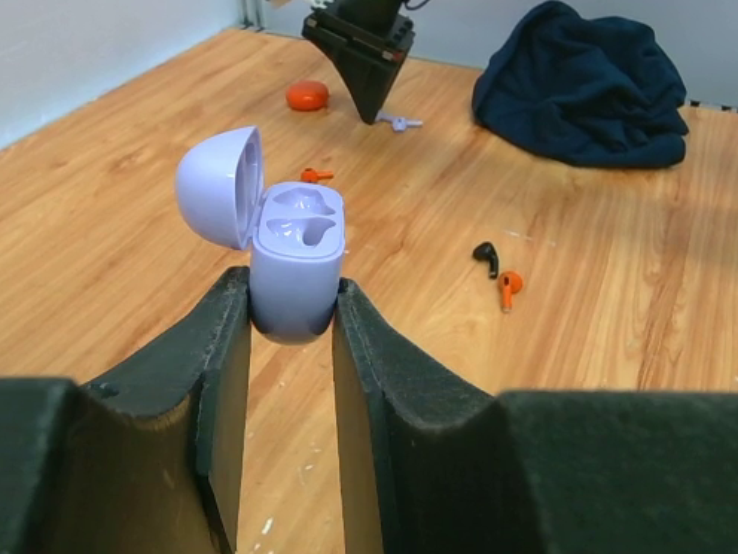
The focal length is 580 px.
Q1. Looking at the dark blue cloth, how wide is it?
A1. Around 17.8 cm

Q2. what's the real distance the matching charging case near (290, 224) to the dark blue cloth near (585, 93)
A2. Around 48.5 cm

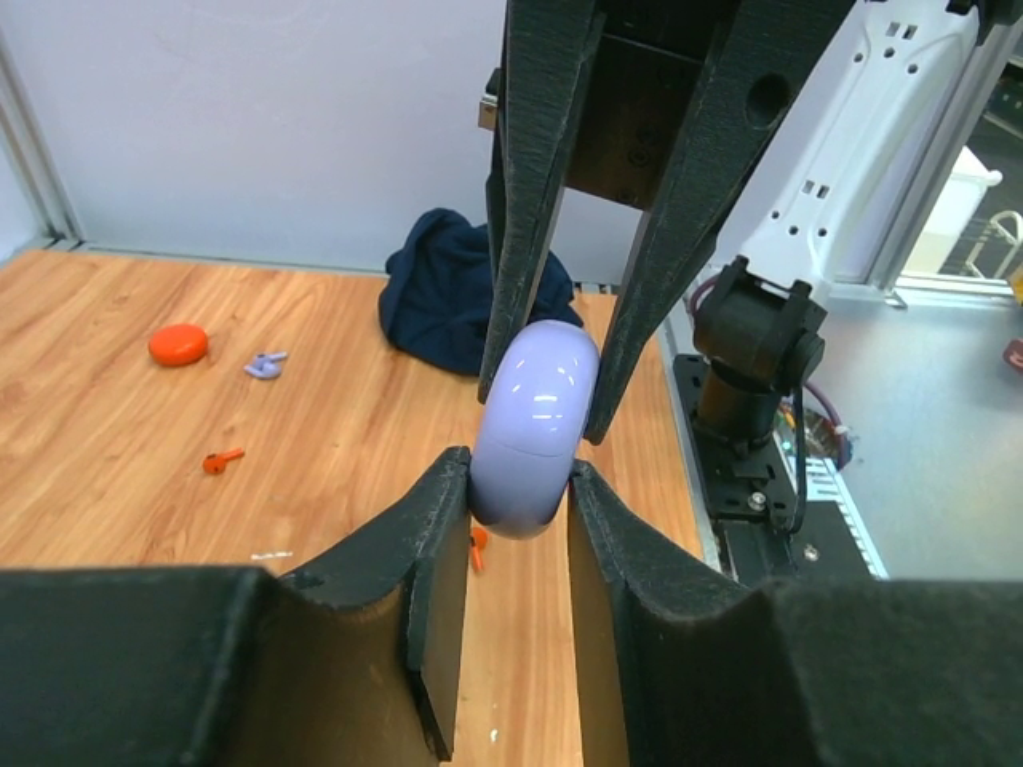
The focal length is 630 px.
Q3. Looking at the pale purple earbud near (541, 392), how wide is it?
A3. Around 2.0 cm

